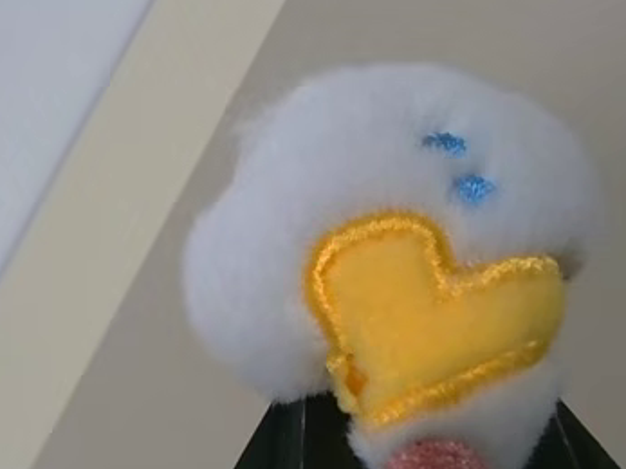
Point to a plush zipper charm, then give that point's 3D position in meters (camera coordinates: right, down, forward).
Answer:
(397, 262), at (0.008, 0.003, 0.064)

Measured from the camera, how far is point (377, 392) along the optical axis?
6.2 cm

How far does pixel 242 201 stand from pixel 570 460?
40 millimetres

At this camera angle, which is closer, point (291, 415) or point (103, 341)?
point (291, 415)

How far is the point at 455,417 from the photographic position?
0.196ft

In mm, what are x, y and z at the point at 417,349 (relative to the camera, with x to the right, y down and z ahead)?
(9, 10, 62)

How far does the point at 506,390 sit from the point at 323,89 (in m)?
0.036

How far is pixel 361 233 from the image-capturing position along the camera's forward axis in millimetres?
66

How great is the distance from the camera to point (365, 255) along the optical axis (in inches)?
2.56

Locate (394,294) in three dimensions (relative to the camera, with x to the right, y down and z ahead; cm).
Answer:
(0.7, 0.5, 6.3)

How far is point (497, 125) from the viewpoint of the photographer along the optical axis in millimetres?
72

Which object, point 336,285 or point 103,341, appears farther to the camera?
point 103,341

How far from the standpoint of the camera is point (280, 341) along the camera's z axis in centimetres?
6.9

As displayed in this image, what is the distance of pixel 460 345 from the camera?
61 mm

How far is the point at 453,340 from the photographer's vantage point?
0.201 feet
